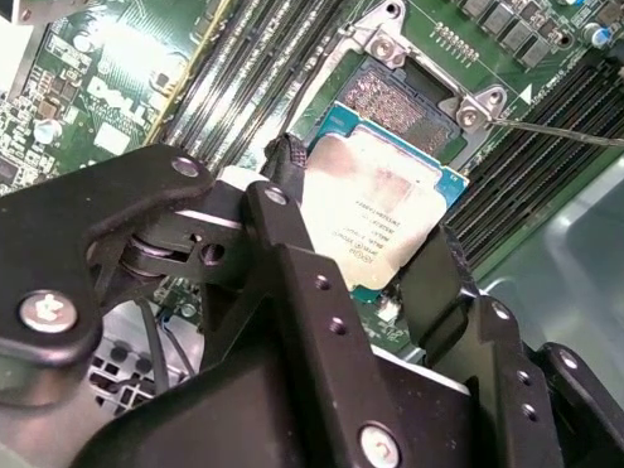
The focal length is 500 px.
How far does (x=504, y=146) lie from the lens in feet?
0.71

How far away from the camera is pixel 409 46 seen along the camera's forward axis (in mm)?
197

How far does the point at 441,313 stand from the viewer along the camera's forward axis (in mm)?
132

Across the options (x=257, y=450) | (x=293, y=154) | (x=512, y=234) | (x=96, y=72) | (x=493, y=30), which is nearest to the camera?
(x=257, y=450)

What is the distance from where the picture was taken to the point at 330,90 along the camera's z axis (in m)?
0.21

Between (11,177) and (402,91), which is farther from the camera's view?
(11,177)

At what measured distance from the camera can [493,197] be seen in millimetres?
227

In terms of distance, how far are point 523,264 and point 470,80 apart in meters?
0.09

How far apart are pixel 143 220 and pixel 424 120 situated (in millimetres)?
150

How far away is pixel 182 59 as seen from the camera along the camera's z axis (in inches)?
8.18

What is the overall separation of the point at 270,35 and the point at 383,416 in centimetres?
16.9

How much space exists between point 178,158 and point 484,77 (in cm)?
14.6

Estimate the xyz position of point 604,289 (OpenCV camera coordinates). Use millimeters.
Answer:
(115, 22, 191)

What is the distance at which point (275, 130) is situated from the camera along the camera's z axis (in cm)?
21.9

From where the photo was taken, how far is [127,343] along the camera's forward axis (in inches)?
12.27

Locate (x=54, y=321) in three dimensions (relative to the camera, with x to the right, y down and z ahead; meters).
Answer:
(-0.032, 0.011, 0.062)

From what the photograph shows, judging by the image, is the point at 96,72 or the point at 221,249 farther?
the point at 96,72

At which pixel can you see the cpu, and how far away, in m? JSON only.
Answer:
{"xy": [381, 217], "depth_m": 0.150}
